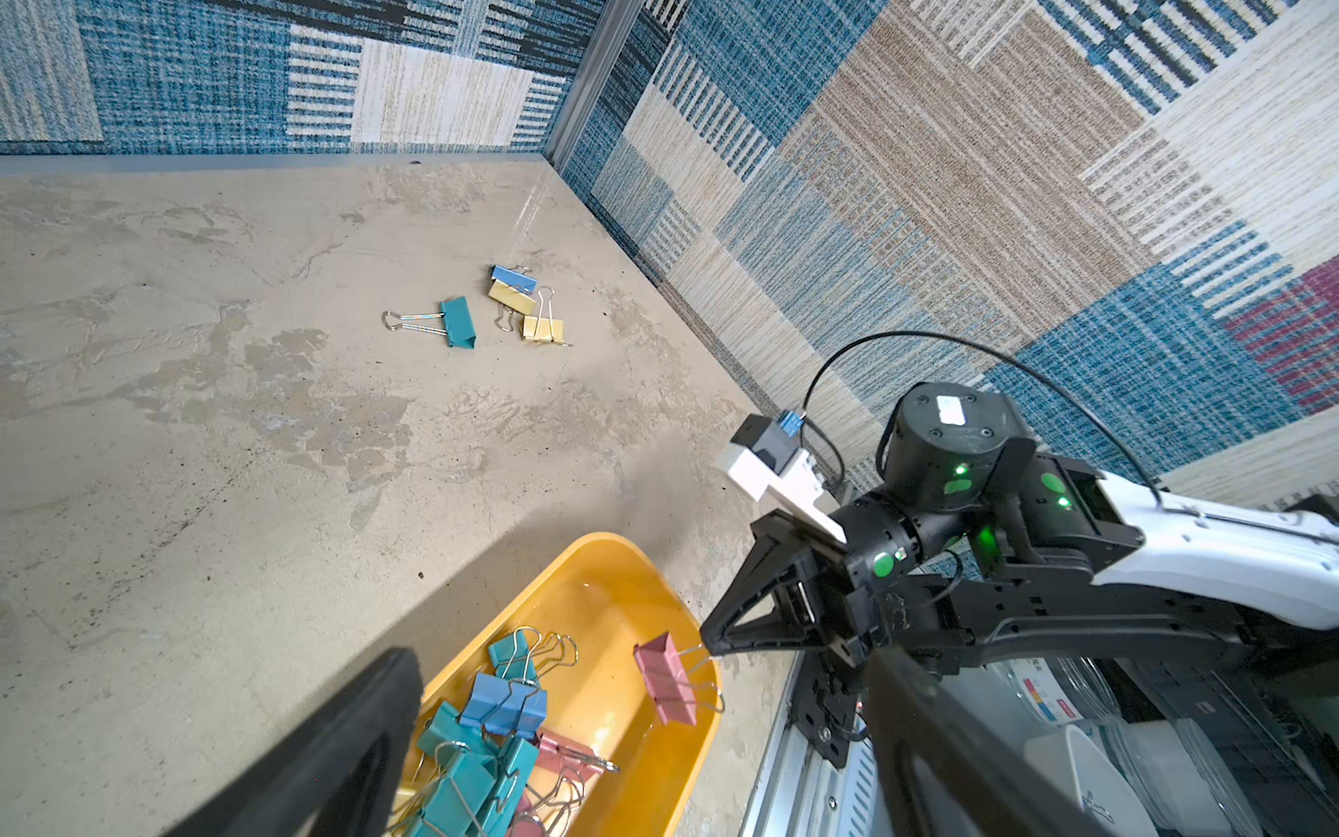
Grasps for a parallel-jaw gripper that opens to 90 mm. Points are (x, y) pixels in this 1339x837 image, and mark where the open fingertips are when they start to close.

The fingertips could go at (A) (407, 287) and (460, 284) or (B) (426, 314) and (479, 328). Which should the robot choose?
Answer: B

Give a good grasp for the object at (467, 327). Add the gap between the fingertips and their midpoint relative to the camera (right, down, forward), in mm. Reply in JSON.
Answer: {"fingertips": [[431, 323], [476, 325]], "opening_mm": 46, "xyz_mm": [-196, -77, 476]}

